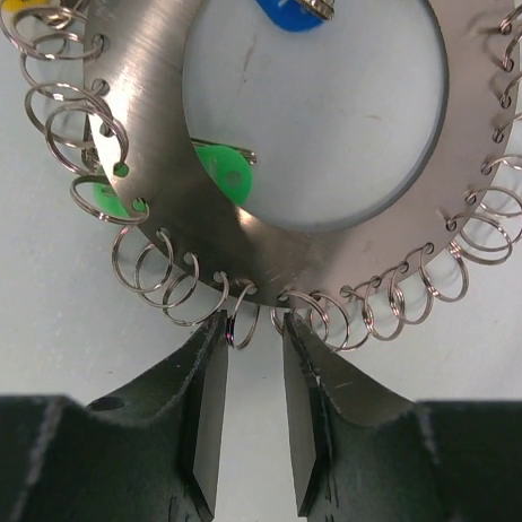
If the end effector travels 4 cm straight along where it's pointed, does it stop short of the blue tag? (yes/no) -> Yes
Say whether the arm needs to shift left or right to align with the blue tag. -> Right.
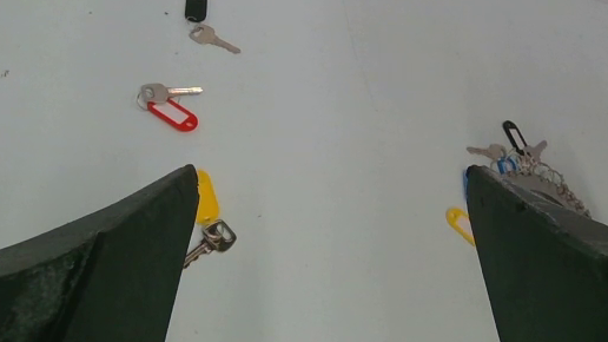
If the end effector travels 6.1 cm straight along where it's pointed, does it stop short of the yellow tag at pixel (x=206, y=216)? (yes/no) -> Yes
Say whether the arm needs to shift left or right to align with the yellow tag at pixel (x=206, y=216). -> Left.
